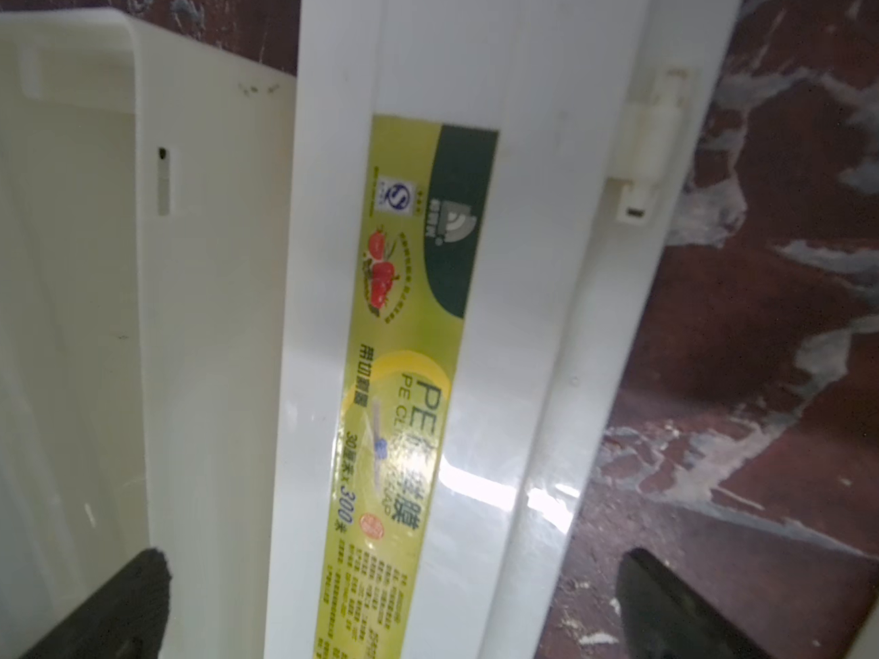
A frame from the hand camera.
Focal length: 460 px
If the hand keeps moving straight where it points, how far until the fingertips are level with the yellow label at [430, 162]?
About 4.3 centimetres
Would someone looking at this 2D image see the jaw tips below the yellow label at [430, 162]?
Yes
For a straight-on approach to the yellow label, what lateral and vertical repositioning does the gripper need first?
Right by 0.8 centimetres; up by 7.0 centimetres
